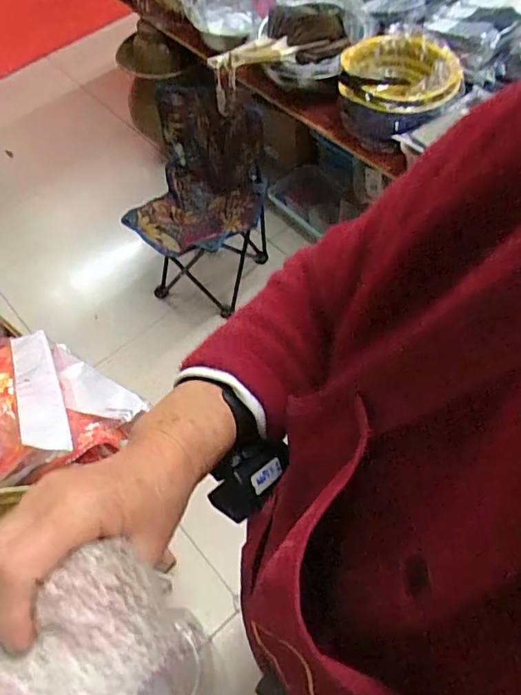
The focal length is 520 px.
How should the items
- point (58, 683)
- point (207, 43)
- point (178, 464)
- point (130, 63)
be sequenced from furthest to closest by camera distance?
point (130, 63), point (207, 43), point (178, 464), point (58, 683)

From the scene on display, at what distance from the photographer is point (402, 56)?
131.0cm

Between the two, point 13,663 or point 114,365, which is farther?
point 114,365

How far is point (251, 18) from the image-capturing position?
153.0 centimetres

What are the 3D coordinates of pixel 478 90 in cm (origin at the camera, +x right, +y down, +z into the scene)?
(53.5, -63.0, 127.3)

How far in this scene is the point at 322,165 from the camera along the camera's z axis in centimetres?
169.9

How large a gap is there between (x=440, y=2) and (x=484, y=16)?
126 millimetres

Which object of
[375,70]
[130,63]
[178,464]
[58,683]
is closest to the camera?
[58,683]

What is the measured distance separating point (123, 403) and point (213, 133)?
1.019 metres

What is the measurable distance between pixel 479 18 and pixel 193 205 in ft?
2.964

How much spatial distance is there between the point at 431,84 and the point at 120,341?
1.147m

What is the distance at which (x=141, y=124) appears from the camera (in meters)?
1.892

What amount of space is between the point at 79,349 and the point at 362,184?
1.005 metres

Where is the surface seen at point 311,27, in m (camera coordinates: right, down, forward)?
(0.137, -0.855, 1.386)

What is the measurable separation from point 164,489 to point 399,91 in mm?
1280

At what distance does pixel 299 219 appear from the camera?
1858mm

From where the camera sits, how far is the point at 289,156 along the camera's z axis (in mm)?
1604

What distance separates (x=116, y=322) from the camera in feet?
5.516

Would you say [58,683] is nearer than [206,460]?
Yes

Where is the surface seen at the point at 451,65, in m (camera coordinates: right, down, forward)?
(0.470, -0.695, 1.278)

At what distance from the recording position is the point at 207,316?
171.2 centimetres

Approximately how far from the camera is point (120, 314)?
1693 millimetres

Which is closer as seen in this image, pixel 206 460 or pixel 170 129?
pixel 206 460
